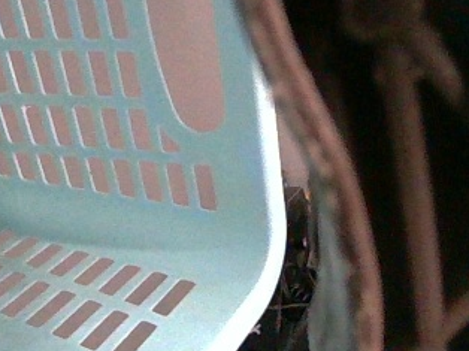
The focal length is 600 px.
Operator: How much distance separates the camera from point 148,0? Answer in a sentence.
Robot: Looking through the camera, point 148,0 is about 25.3 cm away.
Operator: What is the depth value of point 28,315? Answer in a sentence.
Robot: From the viewpoint of this photo, point 28,315 is 27.2 cm away.
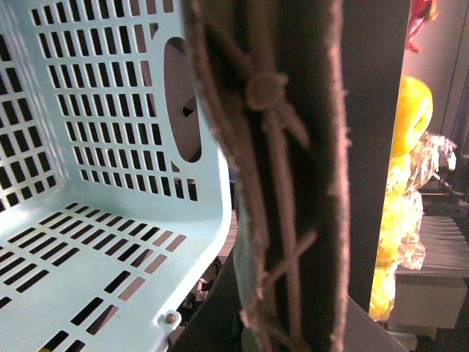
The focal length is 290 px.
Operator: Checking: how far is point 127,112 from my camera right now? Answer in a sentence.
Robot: Point 127,112 is at a depth of 27.2 cm.
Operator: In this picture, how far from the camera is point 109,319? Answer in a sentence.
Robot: The camera's distance to point 109,319 comes out to 20.7 cm.
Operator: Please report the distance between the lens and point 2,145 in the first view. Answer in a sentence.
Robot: From the lens, point 2,145 in the first view is about 31.9 cm away.
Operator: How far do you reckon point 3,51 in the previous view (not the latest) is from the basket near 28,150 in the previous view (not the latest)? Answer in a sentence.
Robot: The straight-line distance between point 3,51 in the previous view (not the latest) and the basket near 28,150 in the previous view (not the latest) is 5.0 cm.
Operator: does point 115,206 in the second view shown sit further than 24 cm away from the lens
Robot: yes
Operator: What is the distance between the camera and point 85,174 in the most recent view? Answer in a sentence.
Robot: As far as I can tell, point 85,174 in the most recent view is 31.5 cm from the camera.
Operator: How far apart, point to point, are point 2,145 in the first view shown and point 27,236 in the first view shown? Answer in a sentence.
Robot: distance from point 2,145 in the first view shown to point 27,236 in the first view shown is roughly 4.8 cm
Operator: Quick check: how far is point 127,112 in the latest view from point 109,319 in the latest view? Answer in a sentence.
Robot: The distance separating point 127,112 in the latest view and point 109,319 in the latest view is roughly 17.5 cm.
